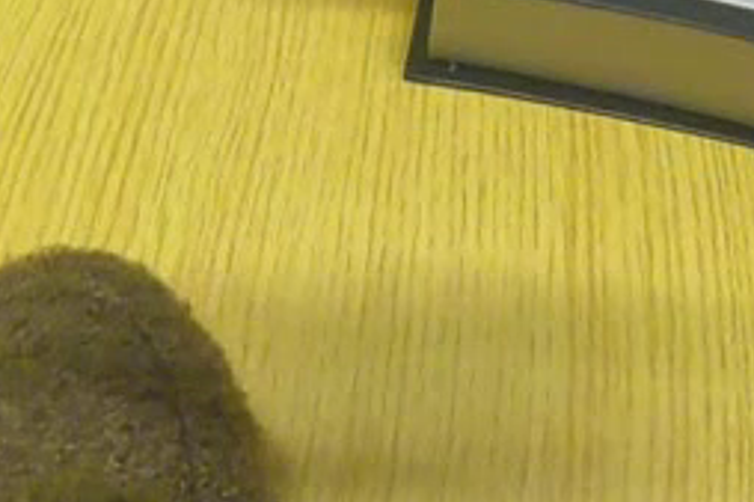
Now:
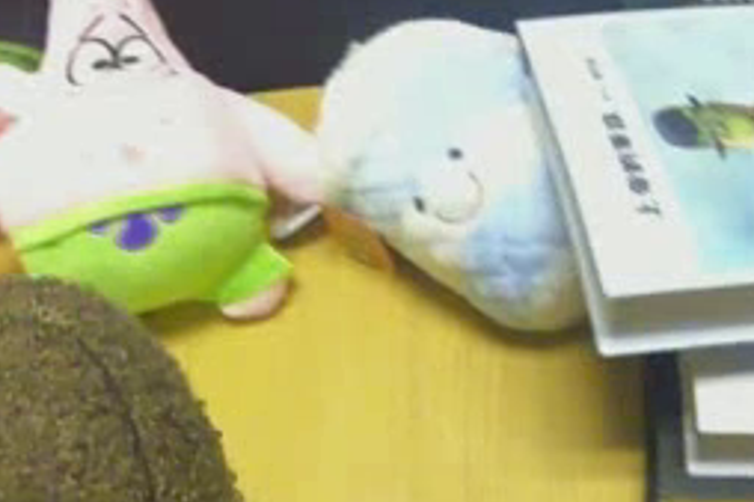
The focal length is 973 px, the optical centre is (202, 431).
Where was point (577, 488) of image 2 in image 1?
[308, 17]
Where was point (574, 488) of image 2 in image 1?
[303, 16]
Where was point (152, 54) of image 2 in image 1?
out of view
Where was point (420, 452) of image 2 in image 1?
out of view
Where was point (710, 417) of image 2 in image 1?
out of view
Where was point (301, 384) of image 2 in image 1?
out of view
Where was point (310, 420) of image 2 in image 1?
out of view
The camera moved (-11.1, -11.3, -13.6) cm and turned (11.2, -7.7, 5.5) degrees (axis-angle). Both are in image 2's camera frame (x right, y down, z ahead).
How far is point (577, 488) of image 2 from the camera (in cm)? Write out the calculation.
Match in image 1: (308, 17)
Lens distortion: too large to triangulate
Estimated depth ≈ 40.9 cm
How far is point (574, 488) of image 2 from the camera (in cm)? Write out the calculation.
Match in image 1: (303, 16)
Lens distortion: too large to triangulate
Estimated depth ≈ 40.9 cm
